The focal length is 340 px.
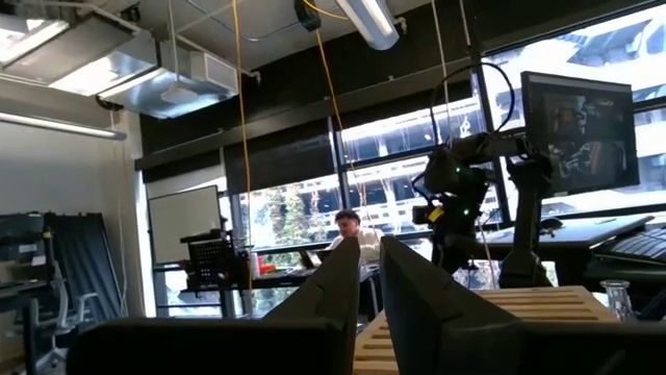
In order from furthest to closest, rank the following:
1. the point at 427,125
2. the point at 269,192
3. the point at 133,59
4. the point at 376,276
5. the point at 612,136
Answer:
the point at 269,192 > the point at 427,125 > the point at 133,59 > the point at 376,276 > the point at 612,136

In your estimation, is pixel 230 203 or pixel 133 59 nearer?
pixel 133 59

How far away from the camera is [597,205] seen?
278.2cm

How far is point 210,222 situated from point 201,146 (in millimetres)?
908

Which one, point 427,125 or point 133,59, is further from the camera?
point 427,125

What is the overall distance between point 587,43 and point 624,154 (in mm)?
2205

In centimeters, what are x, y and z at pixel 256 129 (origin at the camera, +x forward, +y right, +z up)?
(359.2, -84.9, 65.3)

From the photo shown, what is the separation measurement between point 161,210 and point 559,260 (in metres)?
3.76

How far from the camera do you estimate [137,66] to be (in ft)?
8.96

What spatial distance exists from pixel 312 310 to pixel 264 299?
3.90 m

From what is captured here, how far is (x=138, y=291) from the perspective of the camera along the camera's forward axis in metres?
3.71

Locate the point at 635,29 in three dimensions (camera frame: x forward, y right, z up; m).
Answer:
(2.675, 2.397, 1.291)

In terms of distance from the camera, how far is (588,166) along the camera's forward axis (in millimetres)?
1067

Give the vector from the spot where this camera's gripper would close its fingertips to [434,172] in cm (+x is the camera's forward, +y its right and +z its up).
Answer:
(46.1, 15.6, 5.0)

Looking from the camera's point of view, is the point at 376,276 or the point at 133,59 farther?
the point at 133,59

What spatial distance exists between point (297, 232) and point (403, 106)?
1.67m

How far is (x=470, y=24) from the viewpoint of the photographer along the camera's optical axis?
2.89 meters

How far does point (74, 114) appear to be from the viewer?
3496 millimetres

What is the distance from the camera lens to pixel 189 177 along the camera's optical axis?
3872 mm

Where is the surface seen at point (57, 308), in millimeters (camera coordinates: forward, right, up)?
(2874, -2402, -1016)

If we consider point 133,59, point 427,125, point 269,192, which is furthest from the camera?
point 269,192

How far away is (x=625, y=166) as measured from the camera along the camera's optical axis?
1180 millimetres

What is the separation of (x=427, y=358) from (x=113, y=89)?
364.7 centimetres

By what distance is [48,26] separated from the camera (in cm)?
208.2

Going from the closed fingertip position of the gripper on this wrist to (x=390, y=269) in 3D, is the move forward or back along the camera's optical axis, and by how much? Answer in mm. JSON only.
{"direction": "back", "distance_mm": 23}

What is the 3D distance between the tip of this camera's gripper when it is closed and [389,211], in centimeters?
329.8

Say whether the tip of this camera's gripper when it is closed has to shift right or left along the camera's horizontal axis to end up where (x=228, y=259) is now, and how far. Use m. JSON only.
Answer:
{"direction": "left", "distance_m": 0.780}
